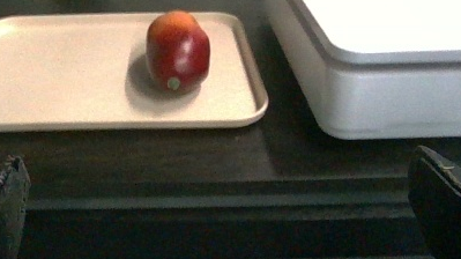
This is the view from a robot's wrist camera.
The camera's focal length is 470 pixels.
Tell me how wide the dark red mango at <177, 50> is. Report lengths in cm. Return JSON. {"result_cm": 5.7}
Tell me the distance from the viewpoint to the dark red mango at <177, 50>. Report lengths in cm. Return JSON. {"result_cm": 40.6}
